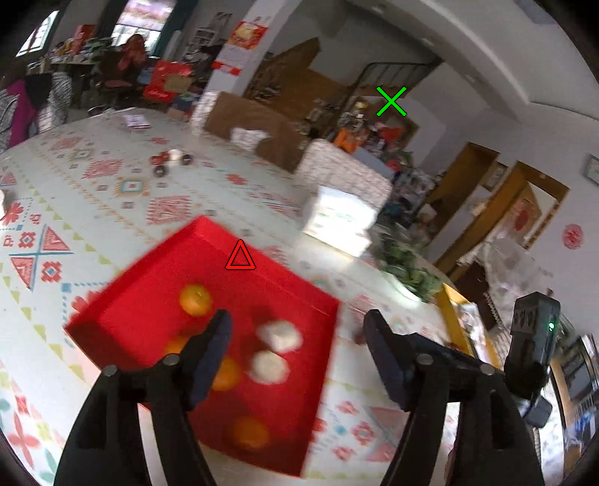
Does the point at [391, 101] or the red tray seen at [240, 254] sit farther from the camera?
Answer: The point at [391, 101].
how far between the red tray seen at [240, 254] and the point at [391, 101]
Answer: 4.88 m.
